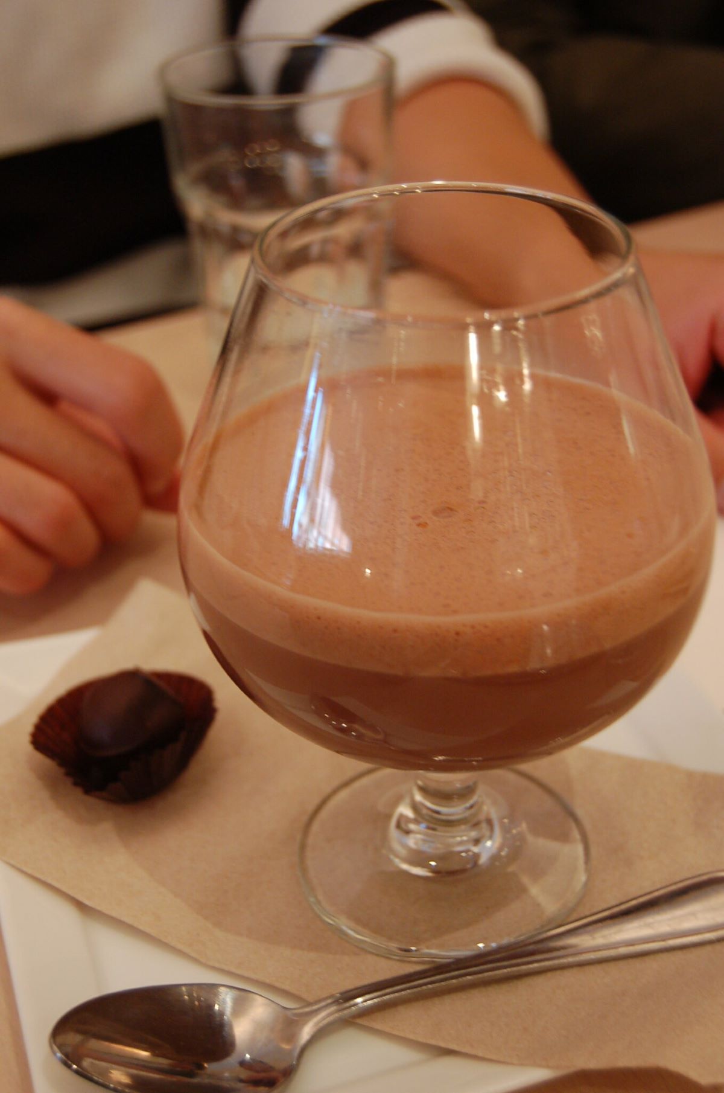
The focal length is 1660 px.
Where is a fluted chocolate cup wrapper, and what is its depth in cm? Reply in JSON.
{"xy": [133, 765], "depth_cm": 30.5}
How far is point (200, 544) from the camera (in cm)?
27.2
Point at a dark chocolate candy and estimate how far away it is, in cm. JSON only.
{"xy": [128, 715], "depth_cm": 30.7}
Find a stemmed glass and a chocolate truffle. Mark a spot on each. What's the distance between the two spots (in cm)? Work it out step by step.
Stemmed glass: pixel (447, 538), depth: about 25.1 cm
Chocolate truffle: pixel (127, 732), depth: about 30.6 cm
Gap in the image plane: about 6.6 cm
Depth gap = 30.6 - 25.1 = 5.5 cm
Distance = sqrt(gap in the image plane^2 + depth gap^2) = sqrt(6.6^2 + 5.5^2) = 8.6 cm
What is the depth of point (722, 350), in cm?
40.9
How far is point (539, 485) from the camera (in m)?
0.252
